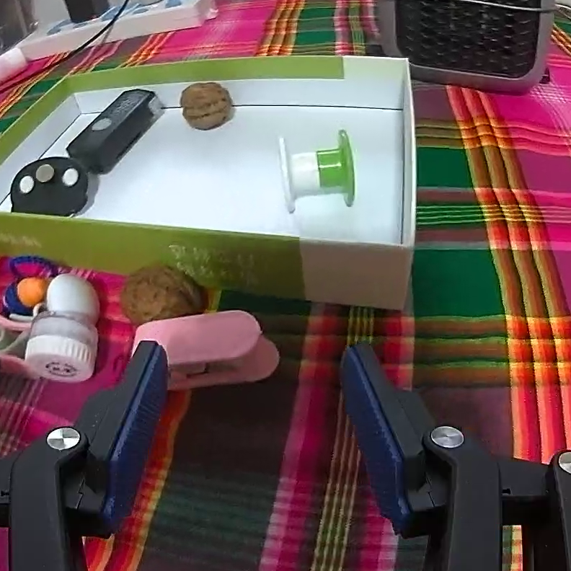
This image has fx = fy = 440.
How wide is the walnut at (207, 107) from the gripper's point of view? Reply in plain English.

Around 3.0 cm, I'd say.

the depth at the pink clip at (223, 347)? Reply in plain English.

13.4 cm, roughly.

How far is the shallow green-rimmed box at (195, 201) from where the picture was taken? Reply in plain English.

Roughly 22.0 cm from the viewpoint.

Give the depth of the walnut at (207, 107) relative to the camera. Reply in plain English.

The walnut at (207, 107) sits about 24.7 cm away.

